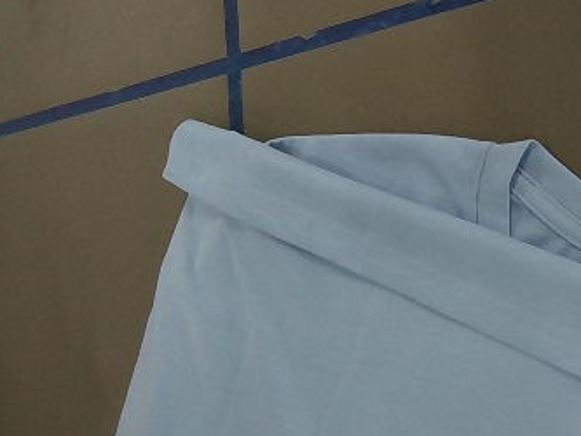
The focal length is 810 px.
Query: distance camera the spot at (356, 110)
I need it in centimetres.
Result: Roughly 41.6 centimetres.
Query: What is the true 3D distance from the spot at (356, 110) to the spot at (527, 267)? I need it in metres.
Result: Close to 0.138 metres.
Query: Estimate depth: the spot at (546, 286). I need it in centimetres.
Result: I'd estimate 31.4 centimetres.
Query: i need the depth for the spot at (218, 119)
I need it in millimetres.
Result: I'd say 471 millimetres.
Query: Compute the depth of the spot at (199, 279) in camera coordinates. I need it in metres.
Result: 0.419 metres from the camera.
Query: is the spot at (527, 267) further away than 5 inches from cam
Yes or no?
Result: yes
